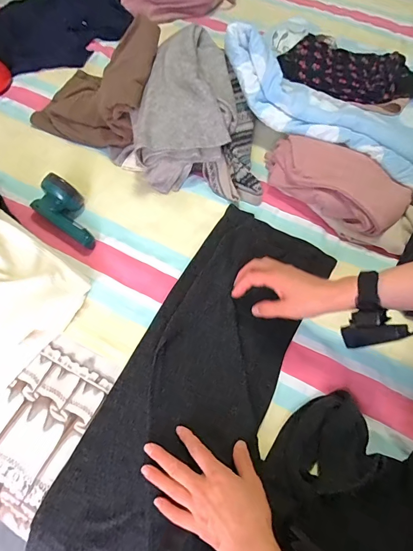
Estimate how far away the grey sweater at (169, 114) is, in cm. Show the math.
Endpoints: (178, 30), (178, 190)
Real size ≈ 30.7 cm
Apparent size = 190 - 30 = 160 px
Focal length ≈ 360 px
Distance from the camera = focal length · real size / apparent size = 360 · 30.7 / 160 = 69.1 cm
